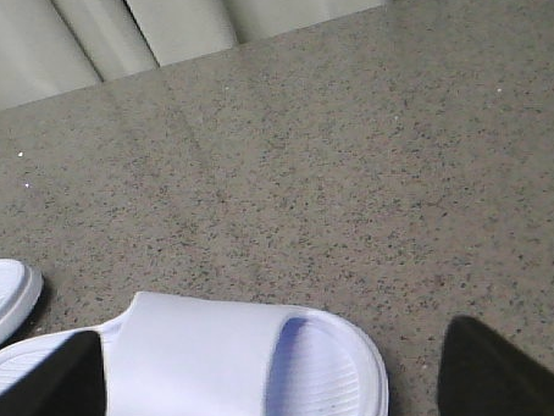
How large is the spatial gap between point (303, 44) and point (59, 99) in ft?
0.977

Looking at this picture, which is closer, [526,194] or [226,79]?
[526,194]

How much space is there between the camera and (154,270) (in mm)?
404

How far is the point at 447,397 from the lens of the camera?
11.3 cm

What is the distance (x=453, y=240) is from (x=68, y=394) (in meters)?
0.276

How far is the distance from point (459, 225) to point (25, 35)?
1.762 ft

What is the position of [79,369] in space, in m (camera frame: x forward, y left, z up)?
(0.098, 0.032, -0.026)

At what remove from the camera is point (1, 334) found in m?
0.385

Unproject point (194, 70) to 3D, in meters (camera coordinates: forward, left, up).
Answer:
(0.630, 0.087, 0.146)

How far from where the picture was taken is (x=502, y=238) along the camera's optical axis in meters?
0.326

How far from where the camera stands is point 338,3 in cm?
59.9

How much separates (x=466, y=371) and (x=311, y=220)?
0.942 feet

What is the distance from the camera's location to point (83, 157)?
564 mm

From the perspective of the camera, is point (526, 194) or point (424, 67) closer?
point (526, 194)

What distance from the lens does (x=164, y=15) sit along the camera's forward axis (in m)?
0.625

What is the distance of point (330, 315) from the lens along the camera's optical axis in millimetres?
293

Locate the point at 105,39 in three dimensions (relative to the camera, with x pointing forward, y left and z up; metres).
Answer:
(0.659, 0.189, 0.185)

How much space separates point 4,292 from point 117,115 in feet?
0.849

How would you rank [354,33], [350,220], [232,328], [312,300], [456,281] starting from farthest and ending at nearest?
[354,33]
[350,220]
[312,300]
[456,281]
[232,328]

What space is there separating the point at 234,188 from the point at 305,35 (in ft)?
0.756

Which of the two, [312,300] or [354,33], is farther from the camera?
[354,33]

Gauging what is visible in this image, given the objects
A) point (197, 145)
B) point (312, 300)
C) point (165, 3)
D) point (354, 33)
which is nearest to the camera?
point (312, 300)

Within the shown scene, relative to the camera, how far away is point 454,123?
1.361 feet
